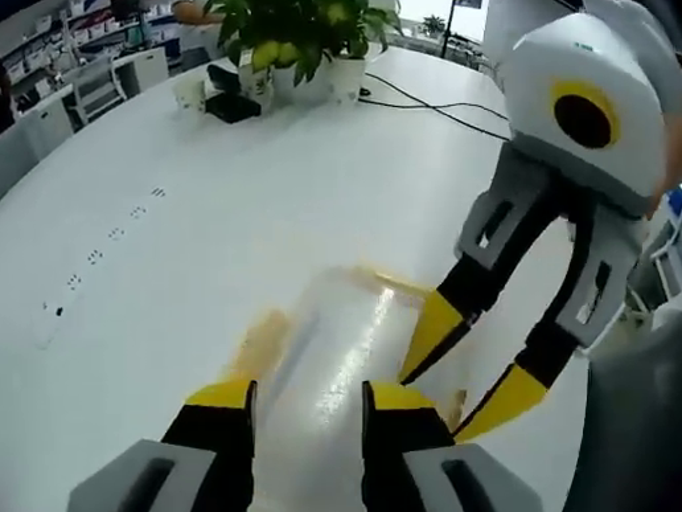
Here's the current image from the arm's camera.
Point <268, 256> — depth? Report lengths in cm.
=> 27.0 cm
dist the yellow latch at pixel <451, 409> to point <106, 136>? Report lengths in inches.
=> 31.0 in
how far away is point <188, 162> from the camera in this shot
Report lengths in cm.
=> 36.4 cm
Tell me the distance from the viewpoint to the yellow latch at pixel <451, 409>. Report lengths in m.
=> 0.193 m
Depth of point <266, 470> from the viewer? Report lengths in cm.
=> 15.1 cm
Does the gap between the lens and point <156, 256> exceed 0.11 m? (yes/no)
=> yes
